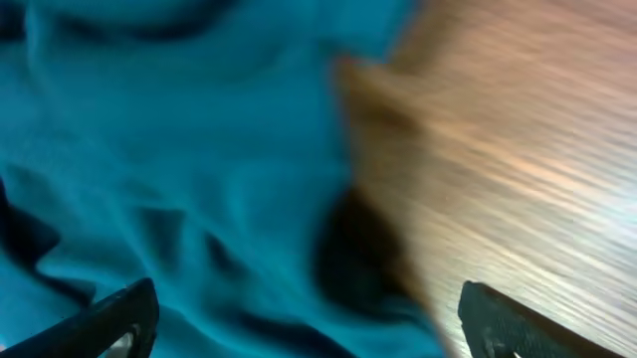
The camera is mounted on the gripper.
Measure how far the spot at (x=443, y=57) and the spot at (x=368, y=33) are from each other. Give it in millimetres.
Roughly 26 millimetres.

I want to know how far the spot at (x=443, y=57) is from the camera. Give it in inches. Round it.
Roughly 4 inches.

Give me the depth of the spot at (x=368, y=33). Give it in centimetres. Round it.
Roughly 11 centimetres.

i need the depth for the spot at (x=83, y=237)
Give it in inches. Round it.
Roughly 7 inches.

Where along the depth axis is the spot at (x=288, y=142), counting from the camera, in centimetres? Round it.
Roughly 13 centimetres.

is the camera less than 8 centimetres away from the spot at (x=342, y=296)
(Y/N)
N.

